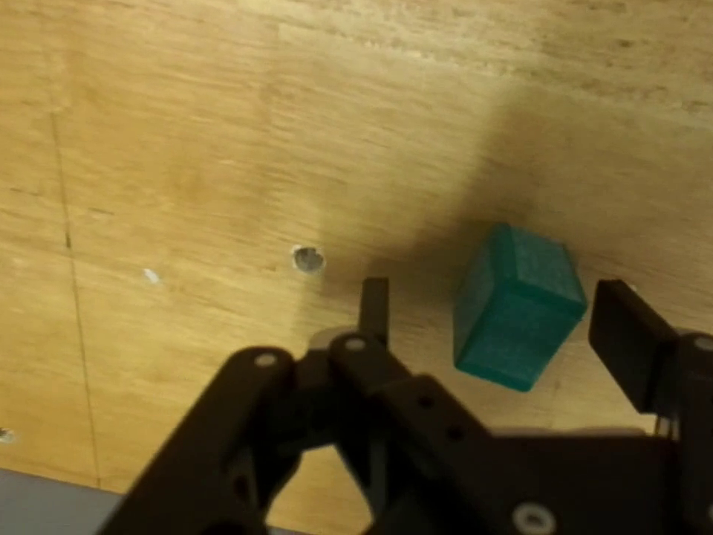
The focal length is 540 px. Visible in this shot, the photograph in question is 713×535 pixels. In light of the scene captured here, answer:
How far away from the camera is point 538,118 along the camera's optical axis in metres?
0.144

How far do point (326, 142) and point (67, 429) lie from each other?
181 mm

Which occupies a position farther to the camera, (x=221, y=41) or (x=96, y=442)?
(x=96, y=442)

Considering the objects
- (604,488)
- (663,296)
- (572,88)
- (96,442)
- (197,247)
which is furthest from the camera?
(96,442)

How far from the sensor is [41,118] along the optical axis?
17.0cm

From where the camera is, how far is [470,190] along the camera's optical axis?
6.22 inches

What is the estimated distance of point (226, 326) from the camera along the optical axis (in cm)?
20.1

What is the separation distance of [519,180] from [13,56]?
147mm

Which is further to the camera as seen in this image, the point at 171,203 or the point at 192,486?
the point at 171,203

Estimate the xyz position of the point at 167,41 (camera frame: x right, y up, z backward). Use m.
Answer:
(-0.050, 0.061, -0.151)

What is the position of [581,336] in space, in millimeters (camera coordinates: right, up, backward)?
(76, -23, -178)

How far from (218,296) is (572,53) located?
0.135 m

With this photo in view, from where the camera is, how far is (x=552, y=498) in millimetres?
69

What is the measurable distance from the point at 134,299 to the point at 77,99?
7.1cm

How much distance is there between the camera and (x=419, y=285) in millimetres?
178

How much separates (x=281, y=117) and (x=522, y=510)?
0.123 metres

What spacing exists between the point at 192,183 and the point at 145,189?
0.016m

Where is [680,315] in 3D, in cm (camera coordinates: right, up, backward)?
(10.3, -1.5, -16.6)

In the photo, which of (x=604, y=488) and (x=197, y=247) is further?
(x=197, y=247)

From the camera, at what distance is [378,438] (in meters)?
0.101

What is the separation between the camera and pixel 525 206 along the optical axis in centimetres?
15.7

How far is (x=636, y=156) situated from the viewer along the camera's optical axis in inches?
5.68

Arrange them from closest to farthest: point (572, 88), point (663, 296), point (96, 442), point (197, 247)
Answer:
point (572, 88), point (663, 296), point (197, 247), point (96, 442)
